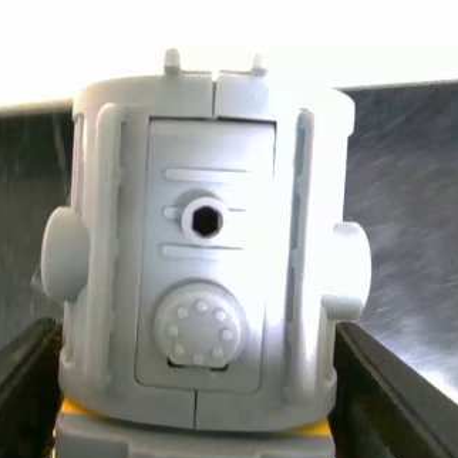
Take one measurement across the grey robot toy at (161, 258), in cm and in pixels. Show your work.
True span ≈ 5.2 cm
Edges: (41, 258), (370, 258)
Span in the image = 370 − 41 = 329 px
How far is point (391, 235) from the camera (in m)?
0.23
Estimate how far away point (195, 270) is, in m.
0.07
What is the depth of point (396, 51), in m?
0.15
